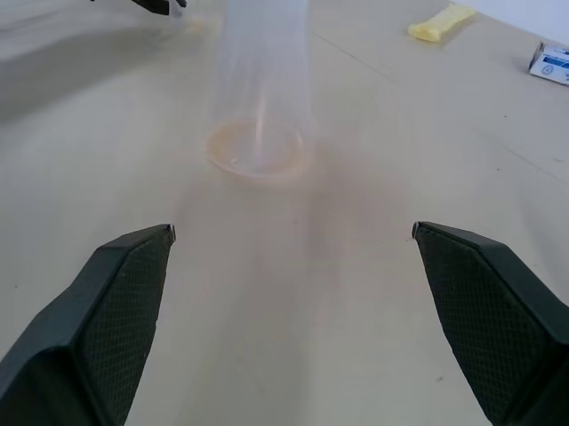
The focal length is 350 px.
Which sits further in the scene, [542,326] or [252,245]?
[252,245]

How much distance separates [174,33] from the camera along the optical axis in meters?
0.418

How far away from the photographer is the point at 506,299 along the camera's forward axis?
0.064 metres

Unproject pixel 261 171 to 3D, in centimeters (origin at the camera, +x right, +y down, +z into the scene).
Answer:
(-1.3, -3.0, 26.6)

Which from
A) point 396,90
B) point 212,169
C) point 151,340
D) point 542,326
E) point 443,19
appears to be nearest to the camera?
point 542,326

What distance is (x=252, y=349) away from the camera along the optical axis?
6.73 inches

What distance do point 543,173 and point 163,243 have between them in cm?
34.7

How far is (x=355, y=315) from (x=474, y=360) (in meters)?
0.118

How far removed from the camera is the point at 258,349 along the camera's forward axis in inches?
6.75

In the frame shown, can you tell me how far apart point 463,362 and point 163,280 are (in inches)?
2.98

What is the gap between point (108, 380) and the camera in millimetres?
62

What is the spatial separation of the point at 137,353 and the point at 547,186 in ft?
1.136

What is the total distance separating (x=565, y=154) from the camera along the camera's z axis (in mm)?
340

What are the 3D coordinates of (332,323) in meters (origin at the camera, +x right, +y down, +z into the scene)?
(0.028, 0.059, 0.185)

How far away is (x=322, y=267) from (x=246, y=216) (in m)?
0.061

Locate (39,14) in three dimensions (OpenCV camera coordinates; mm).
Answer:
(-284, -235, 415)

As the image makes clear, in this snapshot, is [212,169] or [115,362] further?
[212,169]

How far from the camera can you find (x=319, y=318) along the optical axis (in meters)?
0.187

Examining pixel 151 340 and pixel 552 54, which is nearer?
pixel 151 340

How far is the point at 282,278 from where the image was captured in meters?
0.201

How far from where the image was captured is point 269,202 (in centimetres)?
24.3

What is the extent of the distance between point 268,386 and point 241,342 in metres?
0.024

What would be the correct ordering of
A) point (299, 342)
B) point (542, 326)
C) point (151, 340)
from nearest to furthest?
point (542, 326), point (151, 340), point (299, 342)
